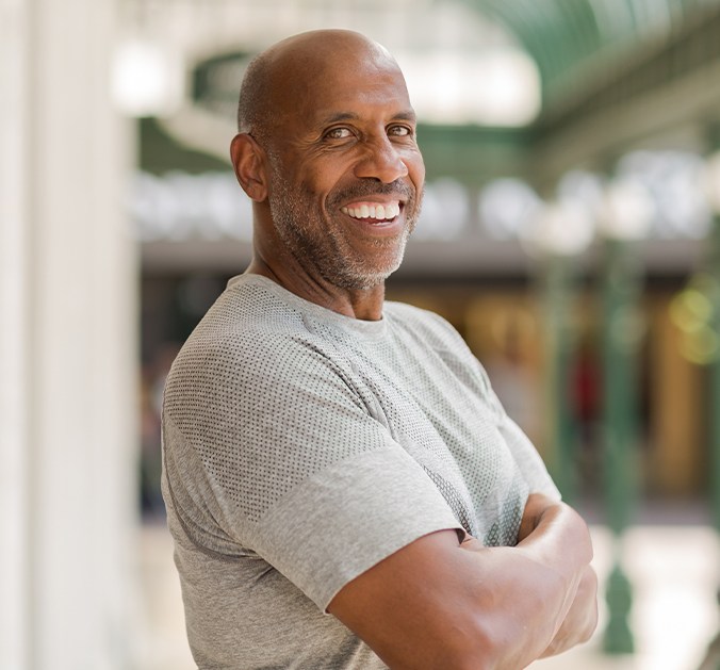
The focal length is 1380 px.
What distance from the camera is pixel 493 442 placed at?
187 centimetres

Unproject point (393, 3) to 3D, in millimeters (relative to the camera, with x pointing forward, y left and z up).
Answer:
(13352, -325, 3212)

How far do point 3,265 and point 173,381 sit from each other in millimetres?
1967

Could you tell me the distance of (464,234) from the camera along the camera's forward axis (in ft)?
65.1

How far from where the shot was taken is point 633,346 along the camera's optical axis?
21609mm

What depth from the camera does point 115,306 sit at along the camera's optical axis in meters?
8.59

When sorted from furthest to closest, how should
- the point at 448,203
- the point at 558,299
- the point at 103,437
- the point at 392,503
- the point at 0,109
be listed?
the point at 448,203 > the point at 558,299 > the point at 103,437 > the point at 0,109 > the point at 392,503

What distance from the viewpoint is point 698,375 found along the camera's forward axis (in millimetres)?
21672

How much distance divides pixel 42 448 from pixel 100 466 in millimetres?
2560

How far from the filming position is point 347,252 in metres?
1.73

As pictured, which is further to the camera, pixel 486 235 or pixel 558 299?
pixel 486 235

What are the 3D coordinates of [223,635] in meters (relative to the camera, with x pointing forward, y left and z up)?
(1.71, 0.17, -0.37)

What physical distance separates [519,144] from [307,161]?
1197 centimetres

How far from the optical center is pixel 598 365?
2148 cm

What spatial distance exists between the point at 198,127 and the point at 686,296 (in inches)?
438

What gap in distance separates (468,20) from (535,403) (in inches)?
353

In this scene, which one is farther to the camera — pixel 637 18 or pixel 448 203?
pixel 448 203

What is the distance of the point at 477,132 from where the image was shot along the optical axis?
44.2 feet

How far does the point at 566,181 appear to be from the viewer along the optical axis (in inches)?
494

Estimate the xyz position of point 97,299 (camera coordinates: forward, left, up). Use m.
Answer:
(7.20, 1.37, 0.18)

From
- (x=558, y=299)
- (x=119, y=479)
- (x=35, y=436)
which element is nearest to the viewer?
(x=35, y=436)

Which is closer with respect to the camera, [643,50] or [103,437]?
[103,437]

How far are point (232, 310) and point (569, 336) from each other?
12.5m
